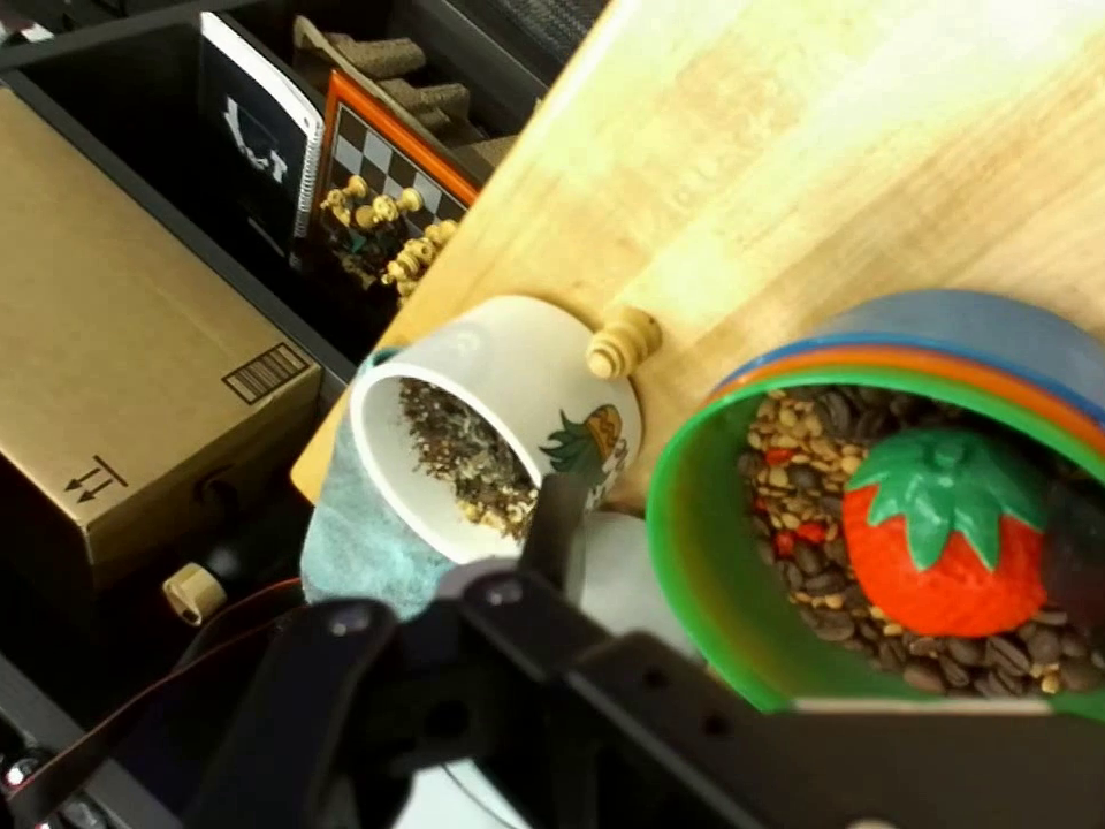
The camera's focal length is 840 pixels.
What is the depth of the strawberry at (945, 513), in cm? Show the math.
Actual size ≈ 4.6 cm
Opposite edges: (940, 635), (949, 429)
Size in pixels = √((949 − 940)² + (635 − 429)²) = 206 px
Depth = focal length × actual size ÷ size in pixels = 840 × 4.6 ÷ 206 = 18.8 cm
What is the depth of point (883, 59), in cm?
18.2
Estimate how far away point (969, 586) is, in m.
0.178
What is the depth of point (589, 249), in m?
0.256
